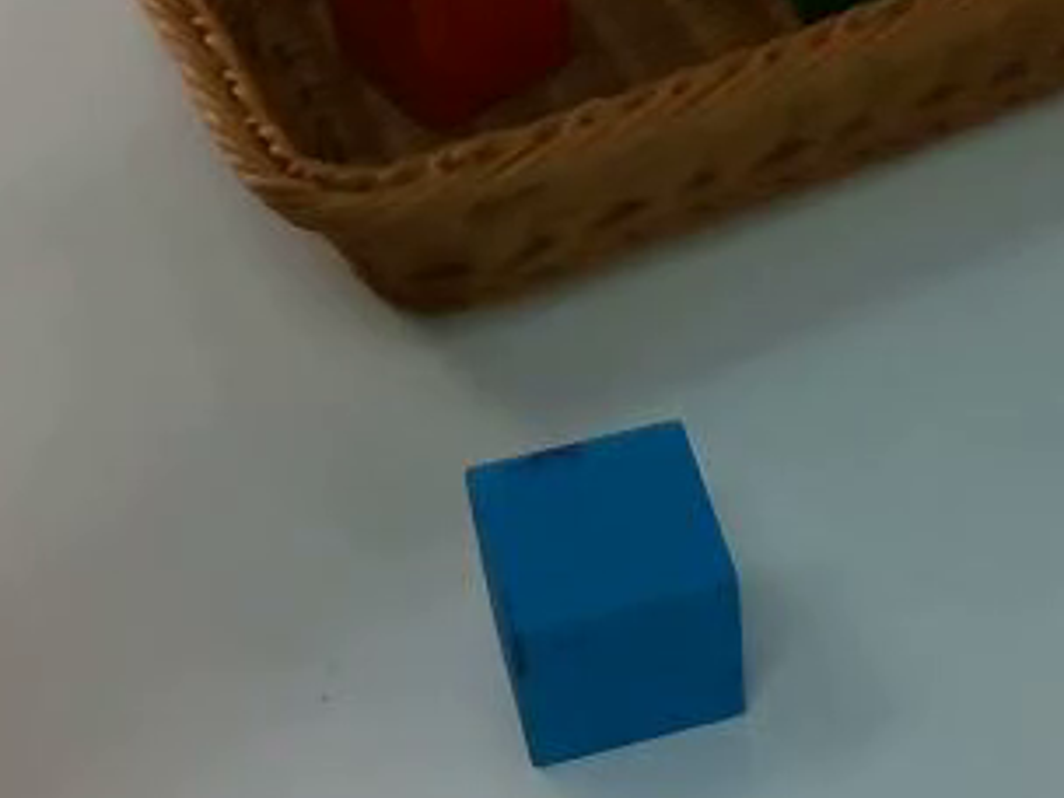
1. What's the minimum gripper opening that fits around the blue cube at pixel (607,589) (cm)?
About 5.1 centimetres.
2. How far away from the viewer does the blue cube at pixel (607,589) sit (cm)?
Approximately 44.1 centimetres.
